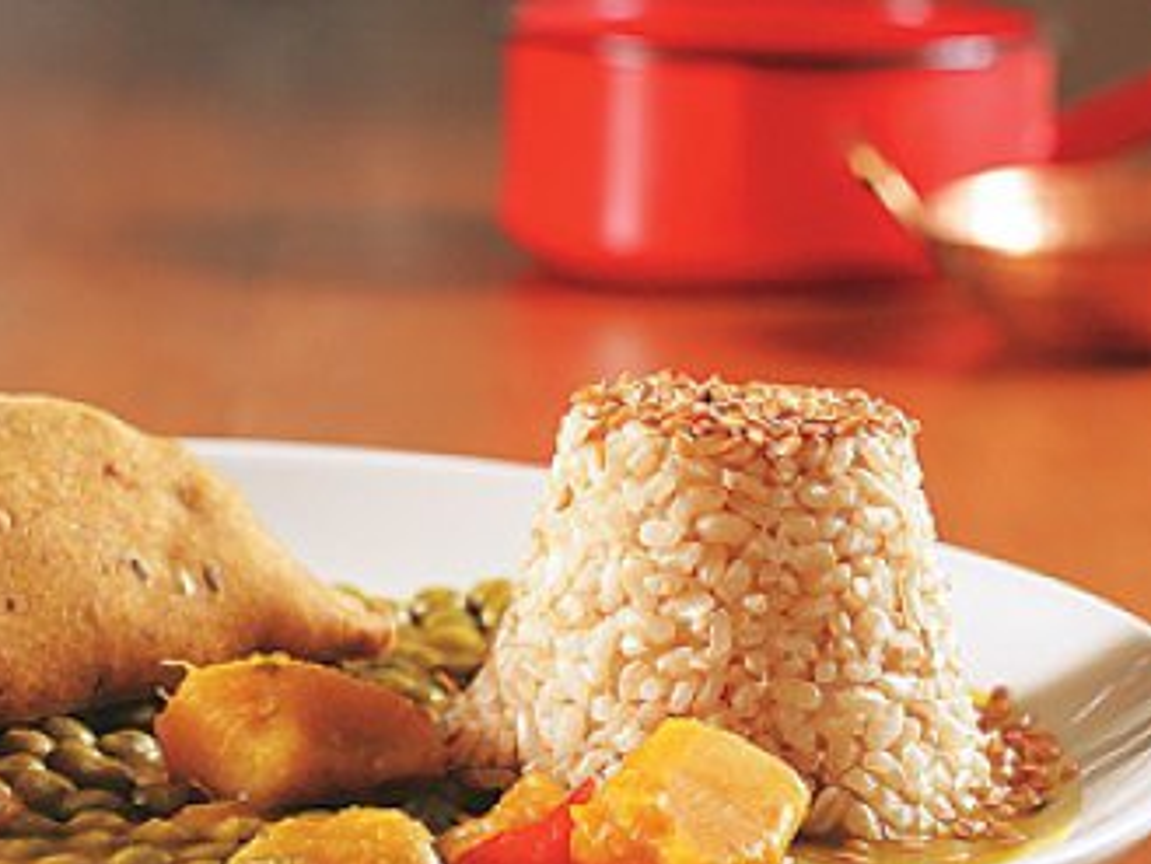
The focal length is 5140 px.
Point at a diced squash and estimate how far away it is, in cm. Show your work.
Position in the image: (292, 732)
Endpoints: (159, 725), (442, 743)
Span in the image = √((442 − 159)² + (743 − 725)²) = 284 px
Real span ≈ 3.7 cm
Distance = focal length × real span / span in the image = 5140 × 3.7 / 284 = 67.0 cm
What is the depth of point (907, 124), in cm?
109.8
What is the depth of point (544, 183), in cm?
114.5
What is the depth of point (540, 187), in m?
1.15
